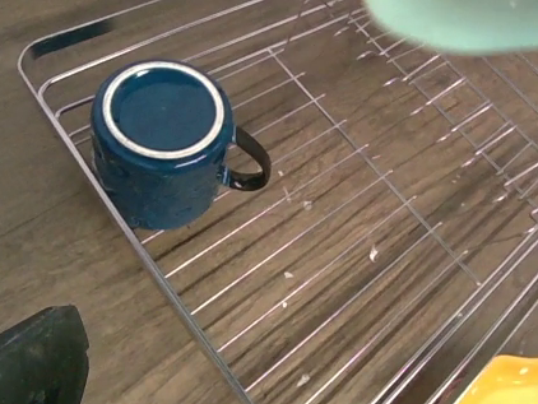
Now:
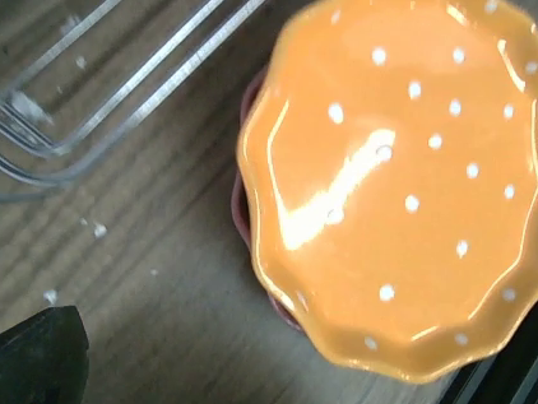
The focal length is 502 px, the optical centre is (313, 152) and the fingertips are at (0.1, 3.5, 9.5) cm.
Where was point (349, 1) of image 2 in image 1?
[483, 381]
